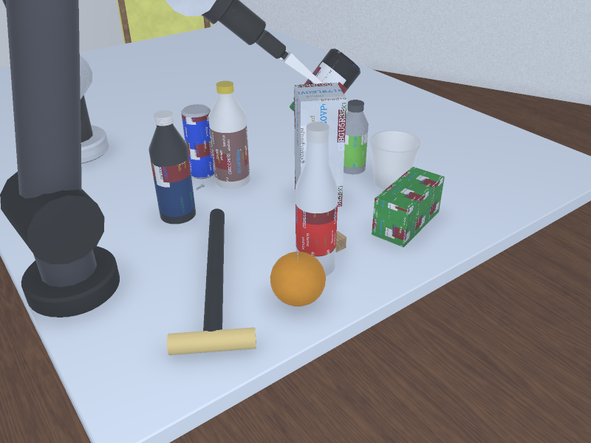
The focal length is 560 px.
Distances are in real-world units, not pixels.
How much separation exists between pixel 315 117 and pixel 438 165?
344mm

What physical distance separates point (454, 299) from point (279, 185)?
1.118 metres

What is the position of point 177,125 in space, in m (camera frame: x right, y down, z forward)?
(-0.270, -0.221, 1.292)

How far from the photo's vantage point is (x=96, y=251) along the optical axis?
841mm

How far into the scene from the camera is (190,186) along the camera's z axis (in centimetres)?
94.3

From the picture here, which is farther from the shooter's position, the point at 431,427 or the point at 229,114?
the point at 431,427

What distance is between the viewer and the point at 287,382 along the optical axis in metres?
1.662

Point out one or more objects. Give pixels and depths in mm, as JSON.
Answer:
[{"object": "box", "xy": [407, 206], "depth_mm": 868}, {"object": "bottle", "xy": [355, 138], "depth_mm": 1053}, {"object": "hammer", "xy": [213, 306], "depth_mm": 755}]

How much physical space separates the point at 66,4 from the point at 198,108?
1.380 ft

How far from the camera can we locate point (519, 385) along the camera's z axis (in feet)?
5.404

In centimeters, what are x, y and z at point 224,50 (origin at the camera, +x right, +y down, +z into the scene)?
(-22.0, -52.8, 174.2)

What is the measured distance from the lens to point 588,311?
6.233 ft

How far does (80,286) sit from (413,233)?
1.674 ft

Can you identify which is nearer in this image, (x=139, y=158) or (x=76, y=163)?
(x=76, y=163)

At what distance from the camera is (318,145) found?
2.410ft

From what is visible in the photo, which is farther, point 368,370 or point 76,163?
point 368,370

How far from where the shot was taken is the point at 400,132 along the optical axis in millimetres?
1057

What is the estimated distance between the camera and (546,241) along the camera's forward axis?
2.233m
